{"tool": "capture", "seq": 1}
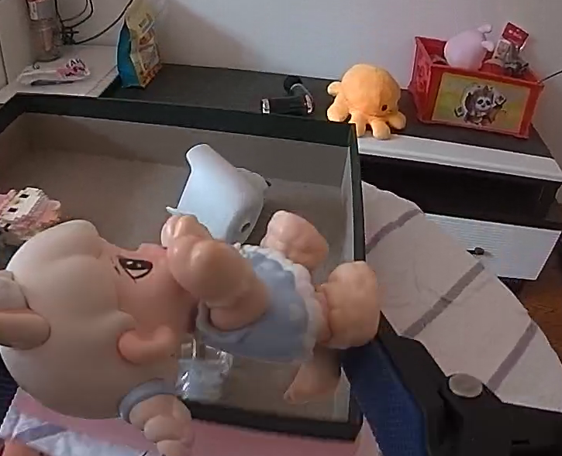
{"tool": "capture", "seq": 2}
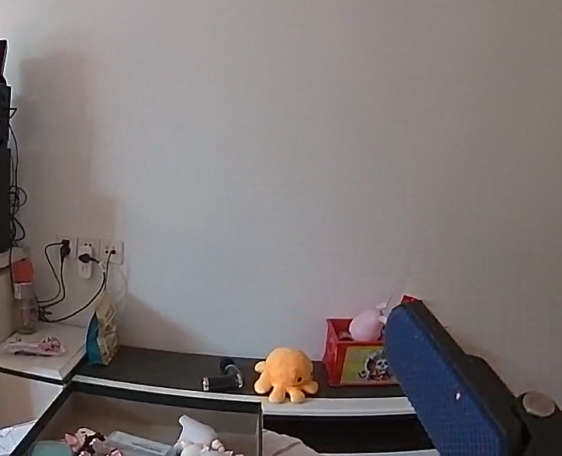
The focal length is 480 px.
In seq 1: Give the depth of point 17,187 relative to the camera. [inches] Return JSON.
{"result_in": 13.0}
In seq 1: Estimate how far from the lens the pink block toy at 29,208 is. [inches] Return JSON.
{"result_in": 11.0}
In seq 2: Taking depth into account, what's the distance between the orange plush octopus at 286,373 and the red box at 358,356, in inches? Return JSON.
{"result_in": 9.9}
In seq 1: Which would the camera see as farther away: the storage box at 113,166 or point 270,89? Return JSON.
{"result": "point 270,89"}
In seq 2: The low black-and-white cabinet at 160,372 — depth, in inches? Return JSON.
{"result_in": 58.5}
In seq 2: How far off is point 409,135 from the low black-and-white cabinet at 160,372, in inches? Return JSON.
{"result_in": 46.0}
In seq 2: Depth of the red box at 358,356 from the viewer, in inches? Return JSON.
{"result_in": 58.9}
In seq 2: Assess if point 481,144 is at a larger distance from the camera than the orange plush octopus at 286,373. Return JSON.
{"result": true}
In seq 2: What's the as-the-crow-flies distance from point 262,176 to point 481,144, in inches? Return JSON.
{"result_in": 32.9}
